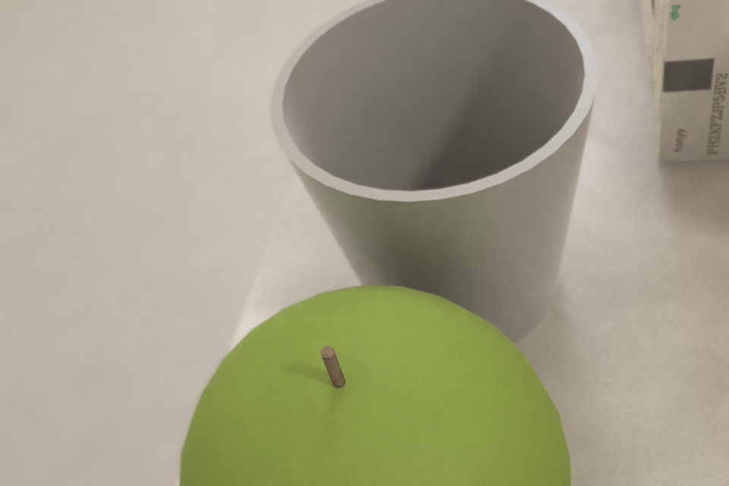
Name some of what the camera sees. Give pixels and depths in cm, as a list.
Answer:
- cup (443, 130): 27.8 cm

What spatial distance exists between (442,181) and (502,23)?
0.188 ft

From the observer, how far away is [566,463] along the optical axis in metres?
0.192

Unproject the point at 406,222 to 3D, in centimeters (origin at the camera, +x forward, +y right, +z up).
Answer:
(21.0, 0.9, 0.5)

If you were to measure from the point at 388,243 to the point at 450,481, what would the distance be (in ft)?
0.221

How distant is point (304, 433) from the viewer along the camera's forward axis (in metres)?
0.173

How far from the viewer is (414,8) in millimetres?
253

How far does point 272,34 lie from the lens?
1754mm

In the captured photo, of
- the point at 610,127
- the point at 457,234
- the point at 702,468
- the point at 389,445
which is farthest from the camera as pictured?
the point at 610,127

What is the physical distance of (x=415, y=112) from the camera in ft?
0.895

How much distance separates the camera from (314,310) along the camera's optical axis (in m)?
0.196

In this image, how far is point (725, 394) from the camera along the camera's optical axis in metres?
0.245

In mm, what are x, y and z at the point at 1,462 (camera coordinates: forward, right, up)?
(1255, -476, -287)

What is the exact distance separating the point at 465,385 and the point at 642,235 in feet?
0.411

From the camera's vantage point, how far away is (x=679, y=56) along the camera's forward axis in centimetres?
26.7

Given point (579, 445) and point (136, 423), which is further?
point (136, 423)

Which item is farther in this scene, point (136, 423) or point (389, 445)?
point (136, 423)

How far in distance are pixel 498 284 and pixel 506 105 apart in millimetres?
57
